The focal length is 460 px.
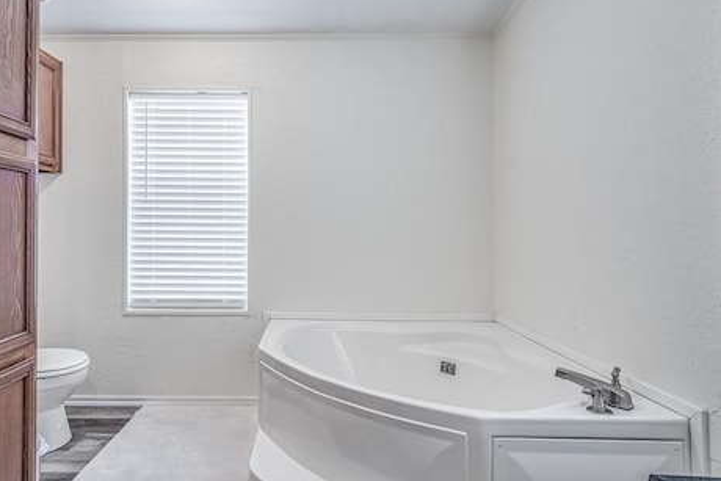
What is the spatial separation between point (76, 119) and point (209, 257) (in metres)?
1.23

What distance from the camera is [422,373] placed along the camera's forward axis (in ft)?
8.84

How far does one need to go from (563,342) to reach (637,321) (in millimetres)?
533

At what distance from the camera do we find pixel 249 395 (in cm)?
293

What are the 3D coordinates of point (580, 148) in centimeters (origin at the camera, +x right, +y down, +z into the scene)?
(90, -39, 203)

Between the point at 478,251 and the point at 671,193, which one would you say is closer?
the point at 671,193

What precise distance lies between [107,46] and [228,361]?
7.10 ft

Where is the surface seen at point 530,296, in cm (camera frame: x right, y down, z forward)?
(87, 29, 256)

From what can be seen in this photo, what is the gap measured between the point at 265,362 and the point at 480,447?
1.01 m

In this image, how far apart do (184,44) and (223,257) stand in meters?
1.39

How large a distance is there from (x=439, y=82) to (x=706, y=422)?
2218mm

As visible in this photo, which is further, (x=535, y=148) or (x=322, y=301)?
(x=322, y=301)

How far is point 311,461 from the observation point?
1852mm

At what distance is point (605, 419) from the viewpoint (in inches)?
59.9

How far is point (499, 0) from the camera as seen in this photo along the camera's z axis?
2.61m

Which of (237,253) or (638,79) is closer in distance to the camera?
(638,79)

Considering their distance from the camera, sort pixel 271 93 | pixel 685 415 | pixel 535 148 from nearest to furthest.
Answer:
pixel 685 415, pixel 535 148, pixel 271 93

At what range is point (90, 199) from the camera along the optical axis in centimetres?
280

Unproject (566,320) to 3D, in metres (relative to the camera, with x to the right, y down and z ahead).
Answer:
(0.90, 0.35, 2.18)

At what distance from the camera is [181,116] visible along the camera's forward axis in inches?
113

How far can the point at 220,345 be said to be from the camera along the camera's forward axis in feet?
9.53

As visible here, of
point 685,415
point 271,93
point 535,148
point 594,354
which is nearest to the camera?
point 685,415

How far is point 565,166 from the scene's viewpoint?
2166 millimetres
